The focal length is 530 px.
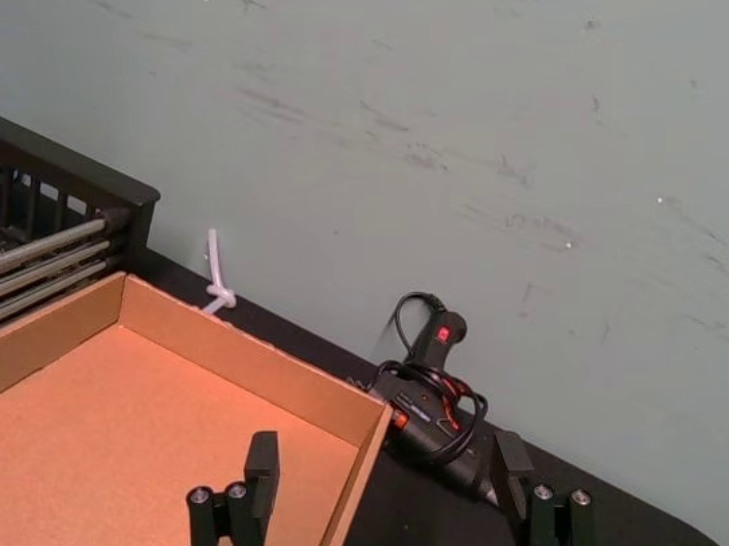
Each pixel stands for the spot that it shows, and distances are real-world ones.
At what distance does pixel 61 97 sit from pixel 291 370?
1.054 feet

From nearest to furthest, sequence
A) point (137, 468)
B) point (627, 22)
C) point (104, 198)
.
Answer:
point (137, 468)
point (627, 22)
point (104, 198)

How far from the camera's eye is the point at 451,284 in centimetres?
39.6

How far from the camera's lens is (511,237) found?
0.372 m

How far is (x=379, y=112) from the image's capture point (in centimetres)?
37.3

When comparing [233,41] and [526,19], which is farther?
[233,41]

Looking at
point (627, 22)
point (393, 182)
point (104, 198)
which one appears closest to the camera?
point (627, 22)

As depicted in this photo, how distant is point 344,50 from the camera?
368 millimetres

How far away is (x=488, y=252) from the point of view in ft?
1.247

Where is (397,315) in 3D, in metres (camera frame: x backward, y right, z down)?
(-0.415, 0.026, 0.033)

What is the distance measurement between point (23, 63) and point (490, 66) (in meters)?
0.390

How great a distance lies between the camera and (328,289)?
429mm

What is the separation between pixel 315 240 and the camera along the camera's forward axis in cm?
41.9

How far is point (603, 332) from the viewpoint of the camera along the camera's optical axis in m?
0.373

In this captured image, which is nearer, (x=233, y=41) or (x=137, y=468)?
(x=137, y=468)

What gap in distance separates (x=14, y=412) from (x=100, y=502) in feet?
0.239

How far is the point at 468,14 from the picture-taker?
338 millimetres

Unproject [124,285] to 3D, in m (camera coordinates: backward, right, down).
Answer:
(-0.350, -0.159, 0.009)

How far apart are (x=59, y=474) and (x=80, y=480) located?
0.033 feet

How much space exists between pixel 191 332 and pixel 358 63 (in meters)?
0.214

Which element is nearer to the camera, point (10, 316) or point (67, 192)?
point (10, 316)

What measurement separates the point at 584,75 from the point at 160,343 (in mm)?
323

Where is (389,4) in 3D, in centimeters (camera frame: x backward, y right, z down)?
(-35.1, 1.6, -17.6)
